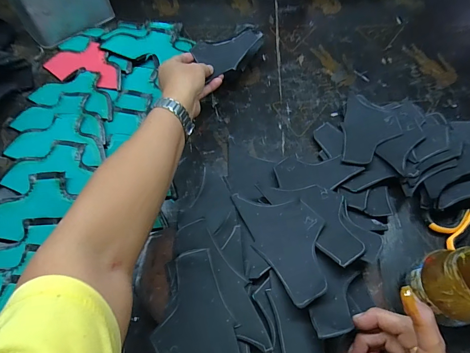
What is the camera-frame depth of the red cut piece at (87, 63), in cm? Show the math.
Edge pixels: (43, 64), (120, 77)
Physical size across the line of sight ≈ 13.7 cm
Size in pixels = √((120 − 43)² + (77 − 64)²) = 78 px
Focal length ≈ 320 px
Depth = focal length × physical size / size in pixels = 320 × 13.7 / 78 = 56.2 cm
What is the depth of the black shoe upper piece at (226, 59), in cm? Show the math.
Edge pixels: (196, 62), (261, 32)
Physical size across the line of sight ≈ 11.4 cm
Size in pixels = √((261 − 196)² + (62 − 32)²) = 72 px
Depth = focal length × physical size / size in pixels = 320 × 11.4 / 72 = 50.7 cm
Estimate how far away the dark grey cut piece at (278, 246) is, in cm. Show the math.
Edge pixels: (235, 194), (312, 301)
Physical size across the line of sight ≈ 14.7 cm
Size in pixels = √((312 − 235)² + (301 − 194)²) = 132 px
Depth = focal length × physical size / size in pixels = 320 × 14.7 / 132 = 35.6 cm
